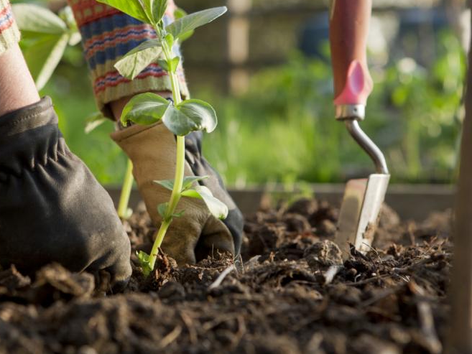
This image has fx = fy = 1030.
In the real world, the longest dimension of the plant stem seen at 178,164 is about 0.180 metres.
In camera coordinates, the glove cuff seen at 8,143 has a depth of 0.761 metres.
Seen from the camera, the gardening glove seen at 42,196 lies at a depth of 0.766 metres.
Comparing how far the garden trowel seen at 355,89 and the green seedling seen at 157,103 are from the camera, the farther is the garden trowel.
